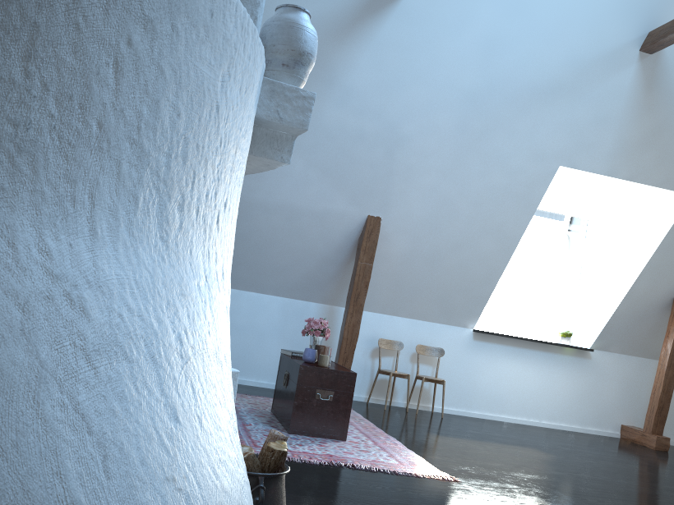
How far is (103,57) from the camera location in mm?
1277

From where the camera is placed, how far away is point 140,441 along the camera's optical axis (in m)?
1.14

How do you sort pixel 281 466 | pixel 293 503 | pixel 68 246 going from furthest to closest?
pixel 293 503, pixel 281 466, pixel 68 246

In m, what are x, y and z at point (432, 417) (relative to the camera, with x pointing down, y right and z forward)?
(1.67, 0.97, 7.42)

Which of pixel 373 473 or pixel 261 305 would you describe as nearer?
pixel 373 473

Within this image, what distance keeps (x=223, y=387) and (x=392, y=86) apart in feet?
16.3

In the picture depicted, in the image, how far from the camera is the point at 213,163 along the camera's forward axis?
167cm

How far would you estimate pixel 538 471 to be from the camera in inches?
209

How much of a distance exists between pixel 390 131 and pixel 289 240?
4.93 feet

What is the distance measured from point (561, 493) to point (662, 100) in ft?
12.2

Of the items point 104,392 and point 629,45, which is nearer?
point 104,392

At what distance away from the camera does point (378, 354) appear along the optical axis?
7.83 meters

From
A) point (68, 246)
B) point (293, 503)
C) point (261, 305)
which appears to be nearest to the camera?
point (68, 246)

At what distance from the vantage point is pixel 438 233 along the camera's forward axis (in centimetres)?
724

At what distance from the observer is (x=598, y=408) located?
27.5ft

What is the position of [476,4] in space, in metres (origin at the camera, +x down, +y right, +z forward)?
(-1.99, 1.12, 5.85)

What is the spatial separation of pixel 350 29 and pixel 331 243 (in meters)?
2.18

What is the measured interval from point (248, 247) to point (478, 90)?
2.65m

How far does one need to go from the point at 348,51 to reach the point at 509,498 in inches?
145

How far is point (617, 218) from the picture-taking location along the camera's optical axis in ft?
27.2

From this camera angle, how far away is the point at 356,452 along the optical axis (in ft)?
16.0

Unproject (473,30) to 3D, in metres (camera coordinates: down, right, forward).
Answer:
(-1.82, 1.12, 5.98)
